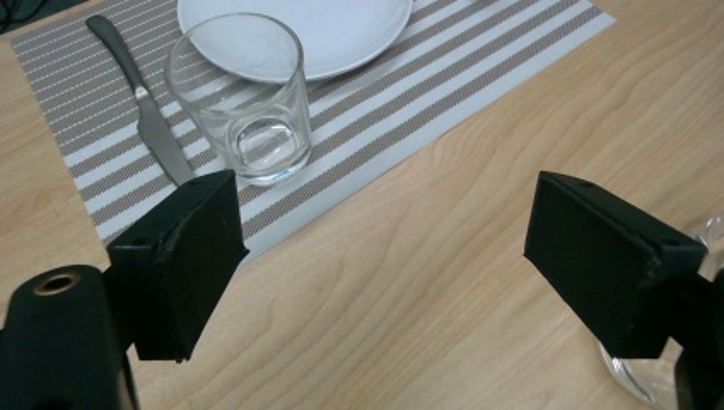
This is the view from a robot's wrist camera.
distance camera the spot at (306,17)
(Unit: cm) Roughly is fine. 33
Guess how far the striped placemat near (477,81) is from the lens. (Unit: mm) 304
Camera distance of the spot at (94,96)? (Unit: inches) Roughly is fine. 12
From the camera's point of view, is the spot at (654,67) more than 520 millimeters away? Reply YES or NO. NO
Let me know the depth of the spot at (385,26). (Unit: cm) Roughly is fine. 31
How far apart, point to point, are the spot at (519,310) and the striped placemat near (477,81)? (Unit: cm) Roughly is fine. 18
